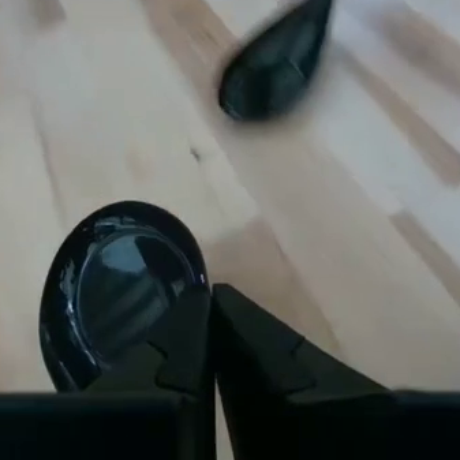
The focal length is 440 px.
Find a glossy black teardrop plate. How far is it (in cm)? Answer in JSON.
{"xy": [269, 73], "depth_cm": 23.2}
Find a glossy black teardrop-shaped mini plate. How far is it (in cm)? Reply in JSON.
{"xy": [130, 260], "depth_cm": 12.4}
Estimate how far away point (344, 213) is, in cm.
19.0
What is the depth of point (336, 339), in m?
0.164
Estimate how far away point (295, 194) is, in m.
0.201
